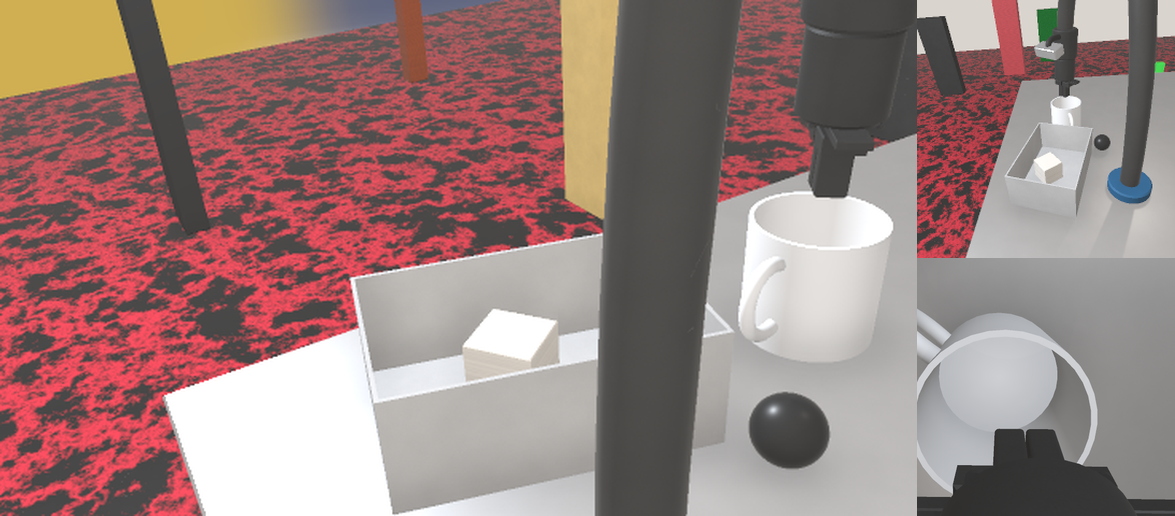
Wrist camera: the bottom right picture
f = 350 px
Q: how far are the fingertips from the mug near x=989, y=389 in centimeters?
10.1
